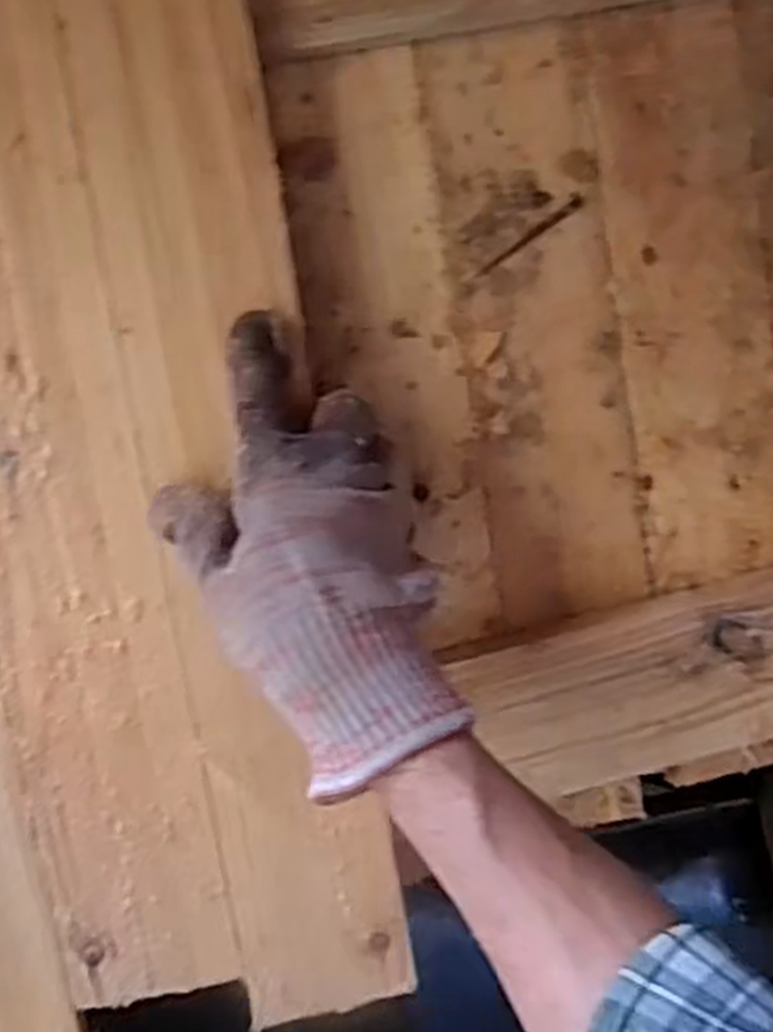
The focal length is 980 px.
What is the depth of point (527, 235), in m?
0.427
